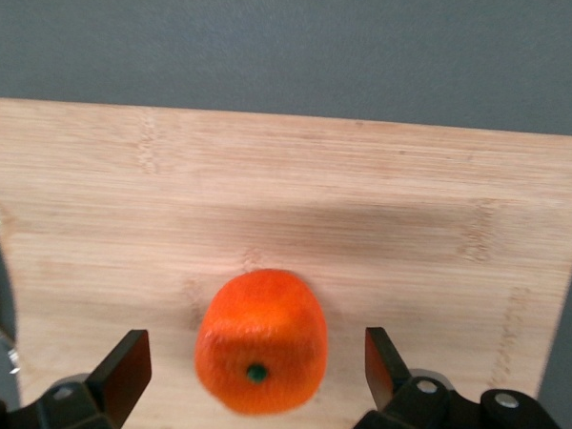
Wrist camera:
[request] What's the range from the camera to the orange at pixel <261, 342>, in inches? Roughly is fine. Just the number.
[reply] 6
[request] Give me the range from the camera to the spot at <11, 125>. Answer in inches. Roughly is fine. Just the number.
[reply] 8
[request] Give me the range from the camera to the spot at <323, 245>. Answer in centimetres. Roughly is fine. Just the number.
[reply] 21
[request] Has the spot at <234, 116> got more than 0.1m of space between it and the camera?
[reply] Yes
